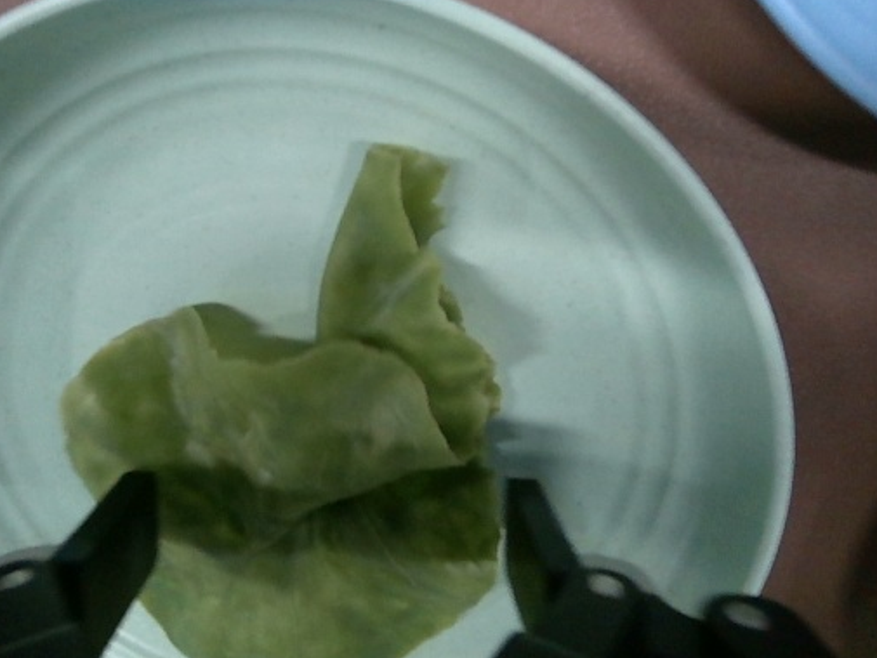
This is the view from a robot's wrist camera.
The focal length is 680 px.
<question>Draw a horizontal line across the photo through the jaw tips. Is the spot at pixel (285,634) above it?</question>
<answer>no</answer>
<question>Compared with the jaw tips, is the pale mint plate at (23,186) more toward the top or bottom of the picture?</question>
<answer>top</answer>
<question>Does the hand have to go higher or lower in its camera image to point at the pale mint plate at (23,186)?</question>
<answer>up</answer>
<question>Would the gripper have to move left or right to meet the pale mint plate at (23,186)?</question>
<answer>left</answer>
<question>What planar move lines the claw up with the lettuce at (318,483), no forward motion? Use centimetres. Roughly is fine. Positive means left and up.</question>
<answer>[+0, +2]</answer>
